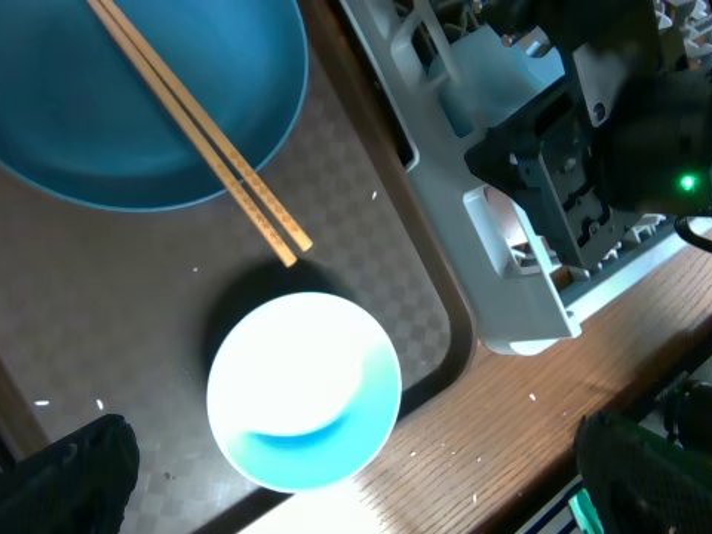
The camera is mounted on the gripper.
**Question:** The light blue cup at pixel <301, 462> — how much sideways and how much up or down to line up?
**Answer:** Left by 33mm and down by 181mm.

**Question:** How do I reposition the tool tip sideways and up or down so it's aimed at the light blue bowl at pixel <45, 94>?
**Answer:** Left by 192mm and up by 39mm.

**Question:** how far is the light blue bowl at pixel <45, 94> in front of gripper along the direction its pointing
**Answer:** About 244mm.

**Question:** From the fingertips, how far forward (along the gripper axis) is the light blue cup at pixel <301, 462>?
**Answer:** About 157mm.

